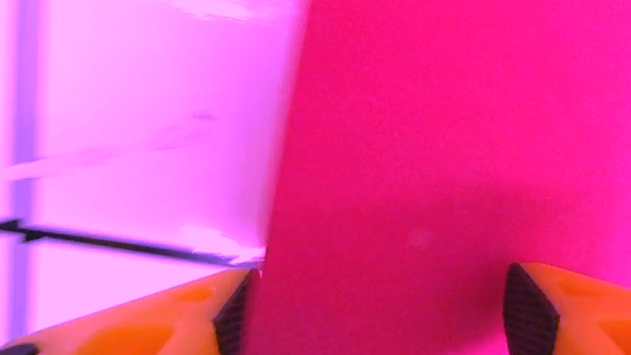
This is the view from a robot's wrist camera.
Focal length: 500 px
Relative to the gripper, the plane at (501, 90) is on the right.
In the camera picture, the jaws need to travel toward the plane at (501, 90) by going up.
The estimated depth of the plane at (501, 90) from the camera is 102 millimetres.
